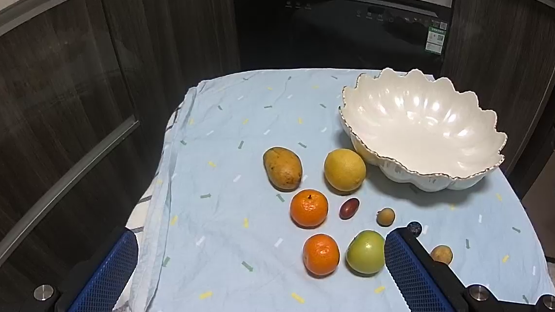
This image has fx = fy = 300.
Q1. Camera directions only: what left/right, up/down and forward/back move takes the red date near (350, 207) to the lemon near (344, 170)?
A1. 0.6 cm to the left, 4.7 cm up and 1.2 cm forward

Q2. With the wrist camera held in place, toward which side should the green apple be moved to centre it horizontally in the image?
A2. left

Q3. Is the lemon too wide for the robot's fingers, which open to 9.1 cm? (Y/N)
A3. N

Q4. To bring the lemon over to the green apple, does the robot need to move it down or up in the image?
A4. down

